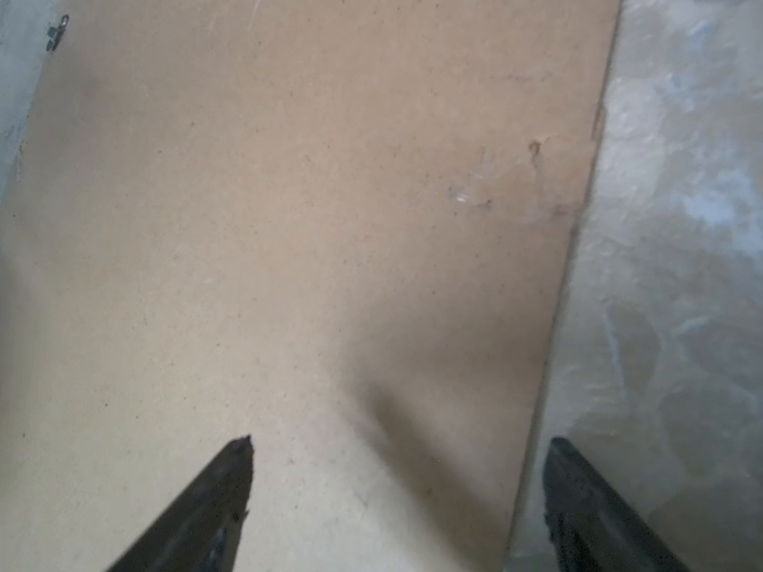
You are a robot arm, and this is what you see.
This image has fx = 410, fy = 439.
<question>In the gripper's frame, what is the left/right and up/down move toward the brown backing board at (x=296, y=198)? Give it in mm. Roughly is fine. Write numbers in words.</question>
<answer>left by thirty-four millimetres and up by thirty-three millimetres</answer>
